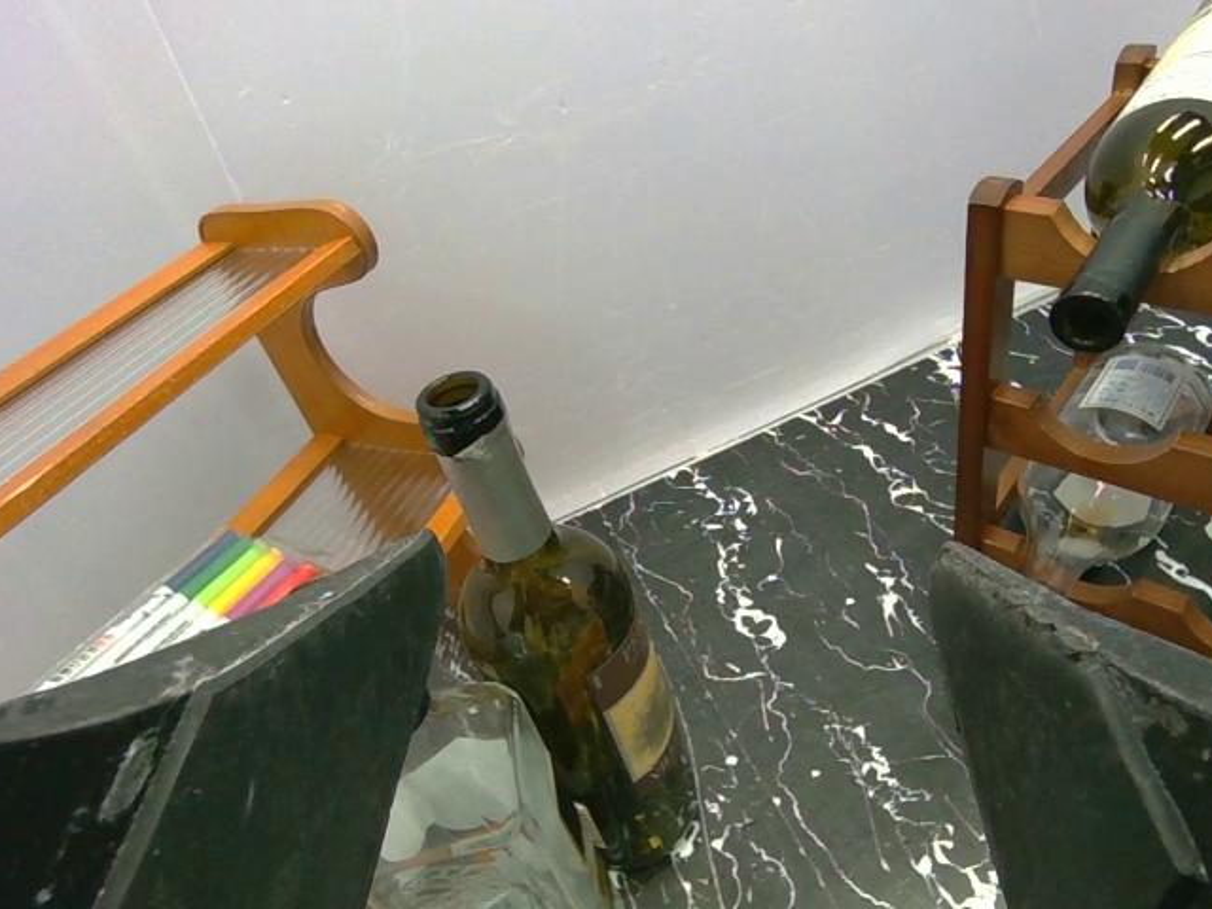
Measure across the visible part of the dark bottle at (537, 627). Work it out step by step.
Actual size ≈ 7.0 cm
Endpoints: (479, 667), (624, 571)
Size in the image = √((624 - 479)² + (667 - 571)²) = 174 px
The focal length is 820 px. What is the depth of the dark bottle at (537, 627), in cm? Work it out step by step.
Distance = focal length × actual size / size in the image = 820 × 7.0 / 174 = 33.0 cm
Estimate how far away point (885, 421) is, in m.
0.683
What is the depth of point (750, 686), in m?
0.511
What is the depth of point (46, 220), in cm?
43.9
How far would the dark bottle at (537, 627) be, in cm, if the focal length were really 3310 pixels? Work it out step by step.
Distance = focal length × actual size / size in the image = 3310 × 7.0 / 174 = 133.2 cm
